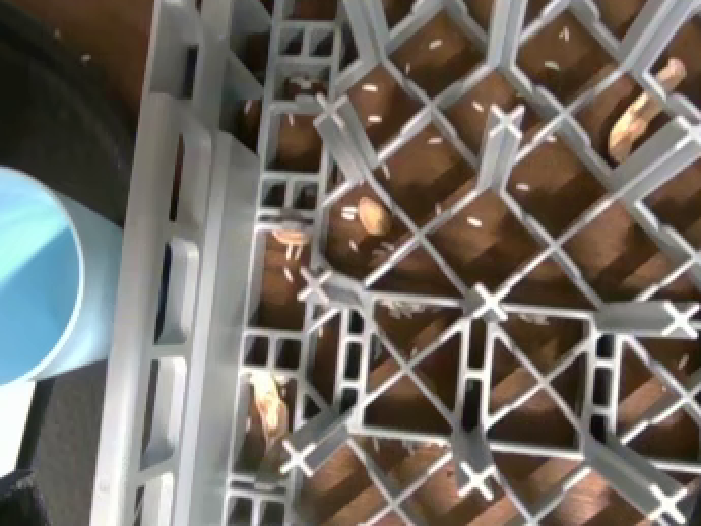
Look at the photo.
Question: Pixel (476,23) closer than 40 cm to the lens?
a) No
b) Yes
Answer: b

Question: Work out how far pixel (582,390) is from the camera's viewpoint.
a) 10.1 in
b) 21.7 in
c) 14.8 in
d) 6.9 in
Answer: a

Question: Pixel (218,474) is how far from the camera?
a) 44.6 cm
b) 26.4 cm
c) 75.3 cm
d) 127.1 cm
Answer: b

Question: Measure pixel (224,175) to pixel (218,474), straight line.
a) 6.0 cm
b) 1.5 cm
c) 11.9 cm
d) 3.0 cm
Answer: c

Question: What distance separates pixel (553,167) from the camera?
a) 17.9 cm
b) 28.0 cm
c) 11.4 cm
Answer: b

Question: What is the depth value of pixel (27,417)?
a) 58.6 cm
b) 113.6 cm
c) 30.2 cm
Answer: c

